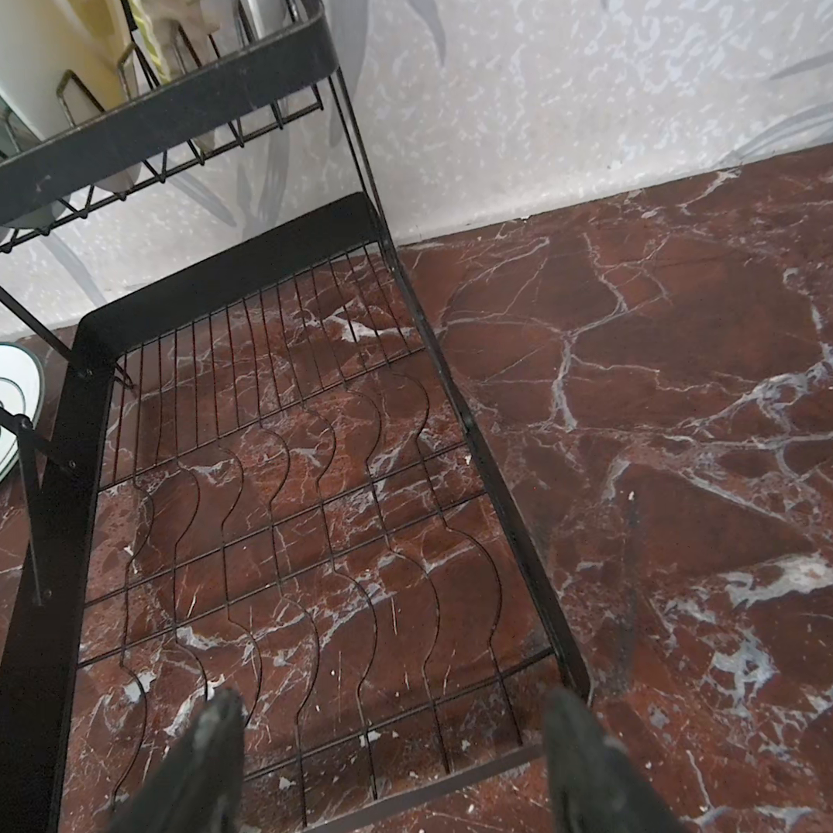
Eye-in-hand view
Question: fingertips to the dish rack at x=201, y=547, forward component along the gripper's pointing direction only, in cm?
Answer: 23.7

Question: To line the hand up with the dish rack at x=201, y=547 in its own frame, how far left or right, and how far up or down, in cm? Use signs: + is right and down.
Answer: -13.9, 16.4

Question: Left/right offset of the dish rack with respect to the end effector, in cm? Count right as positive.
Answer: -13.9

